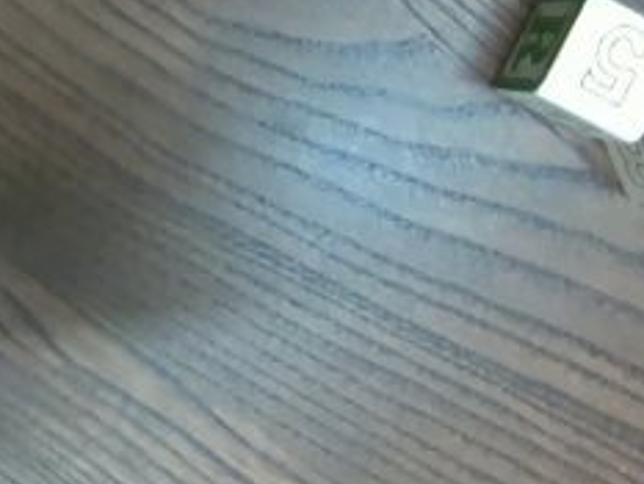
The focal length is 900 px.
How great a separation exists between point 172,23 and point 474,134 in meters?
0.092

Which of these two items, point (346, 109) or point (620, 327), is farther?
point (620, 327)

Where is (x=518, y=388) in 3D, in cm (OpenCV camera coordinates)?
(5.6, 4.3, 28.6)

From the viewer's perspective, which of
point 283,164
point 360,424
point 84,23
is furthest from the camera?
point 360,424

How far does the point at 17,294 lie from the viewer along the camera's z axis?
246 mm

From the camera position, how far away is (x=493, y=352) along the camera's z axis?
11.09 inches

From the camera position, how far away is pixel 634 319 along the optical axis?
289 millimetres

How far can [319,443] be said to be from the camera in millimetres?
275

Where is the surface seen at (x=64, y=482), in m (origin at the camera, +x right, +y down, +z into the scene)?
(-0.075, 0.070, 0.260)

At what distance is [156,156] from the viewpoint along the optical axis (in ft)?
0.811

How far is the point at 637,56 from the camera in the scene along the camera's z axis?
23.9cm

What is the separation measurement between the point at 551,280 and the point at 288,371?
3.23 inches

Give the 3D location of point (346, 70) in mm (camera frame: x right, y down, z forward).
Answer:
(6, -48, 255)

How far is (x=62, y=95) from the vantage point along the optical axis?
0.780ft

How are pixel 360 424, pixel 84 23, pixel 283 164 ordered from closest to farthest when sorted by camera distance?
pixel 84 23
pixel 283 164
pixel 360 424

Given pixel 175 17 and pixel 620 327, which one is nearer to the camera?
pixel 175 17

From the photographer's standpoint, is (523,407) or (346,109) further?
(523,407)

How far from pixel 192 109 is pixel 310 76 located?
0.035 metres

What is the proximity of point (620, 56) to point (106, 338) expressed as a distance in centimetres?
15.6

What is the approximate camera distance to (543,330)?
0.284m

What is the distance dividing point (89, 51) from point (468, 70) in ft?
0.352

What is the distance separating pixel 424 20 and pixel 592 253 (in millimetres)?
86

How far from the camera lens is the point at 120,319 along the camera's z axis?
25.4 centimetres
